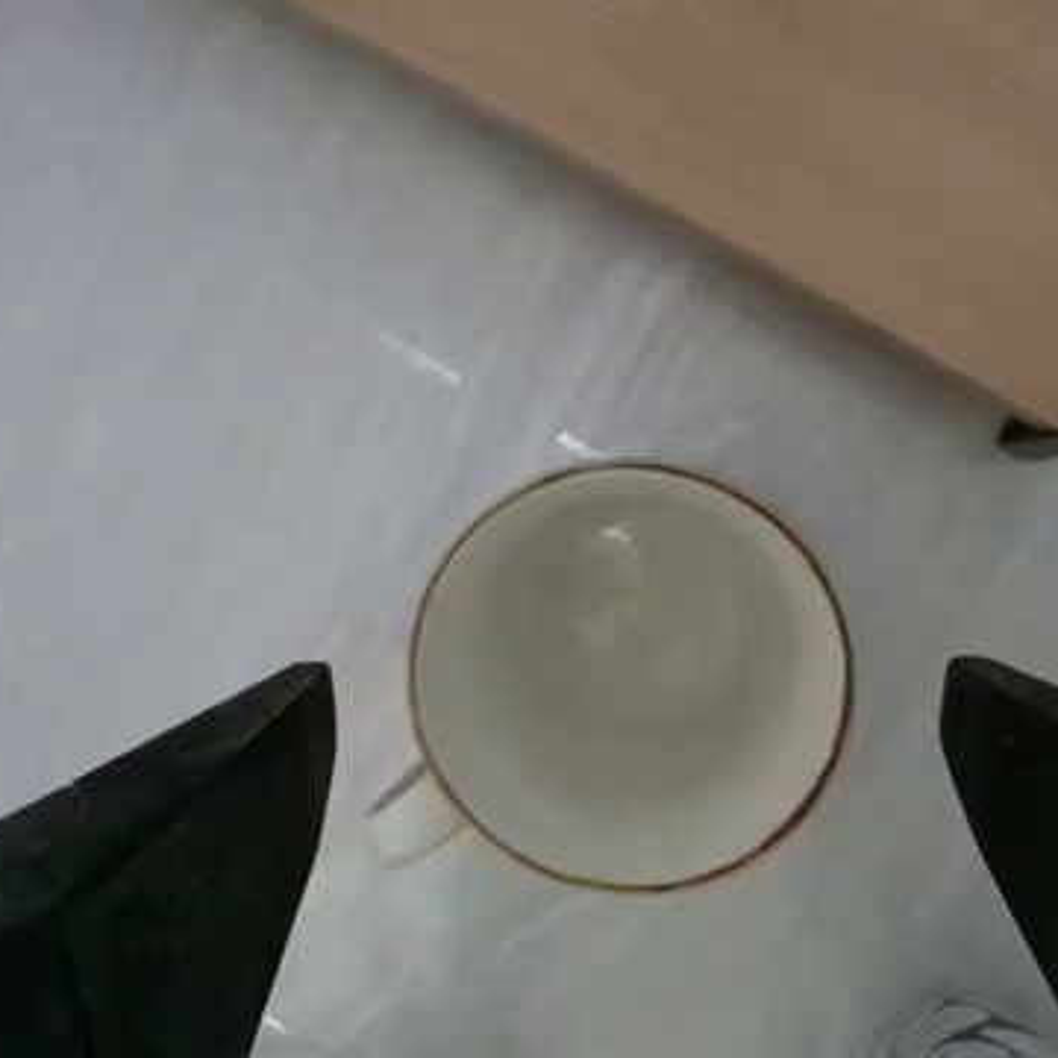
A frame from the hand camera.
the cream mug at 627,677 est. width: 3.7 inches.
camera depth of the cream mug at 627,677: 8.3 inches.
